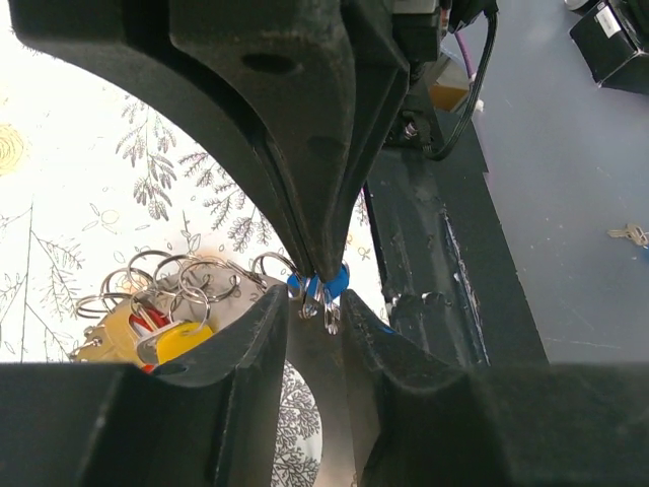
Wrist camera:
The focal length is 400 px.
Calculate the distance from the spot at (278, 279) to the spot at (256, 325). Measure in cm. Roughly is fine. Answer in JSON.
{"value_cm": 14}

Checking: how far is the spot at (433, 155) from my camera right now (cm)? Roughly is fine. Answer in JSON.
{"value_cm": 33}

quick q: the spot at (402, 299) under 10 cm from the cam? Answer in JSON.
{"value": false}

